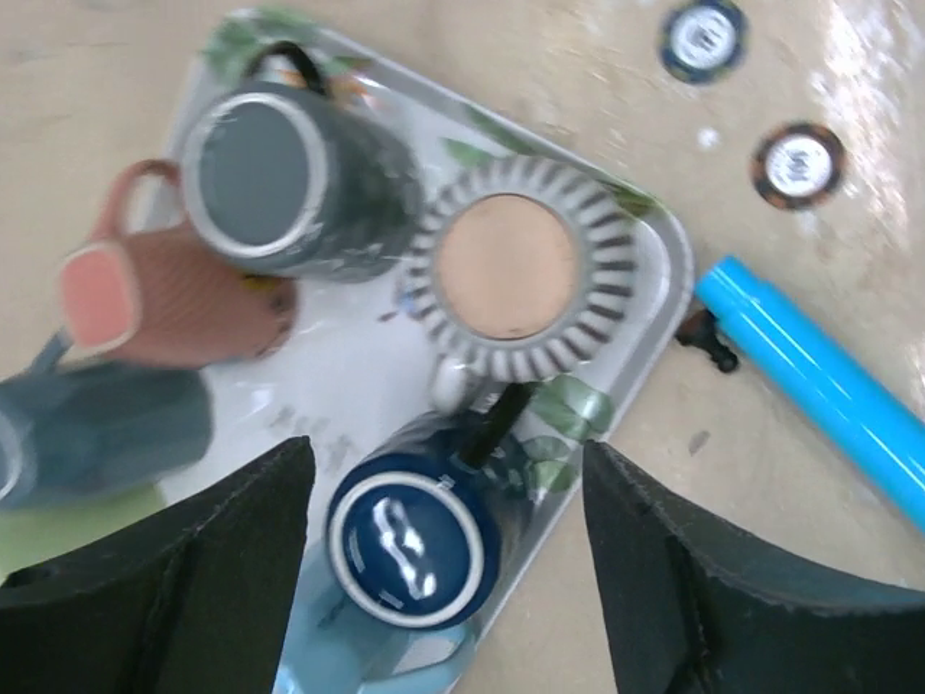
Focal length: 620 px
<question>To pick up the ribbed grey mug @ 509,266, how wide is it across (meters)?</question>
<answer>~0.098 meters</answer>
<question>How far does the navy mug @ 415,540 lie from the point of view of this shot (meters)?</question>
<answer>~0.265 meters</answer>
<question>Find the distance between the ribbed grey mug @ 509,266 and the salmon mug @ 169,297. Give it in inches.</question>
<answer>~6.3 inches</answer>
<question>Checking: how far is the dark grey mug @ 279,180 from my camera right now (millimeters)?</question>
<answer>~266 millimeters</answer>
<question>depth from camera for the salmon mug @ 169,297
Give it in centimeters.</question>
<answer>~28.8 centimeters</answer>
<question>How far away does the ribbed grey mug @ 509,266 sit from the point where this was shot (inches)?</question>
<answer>~9.9 inches</answer>
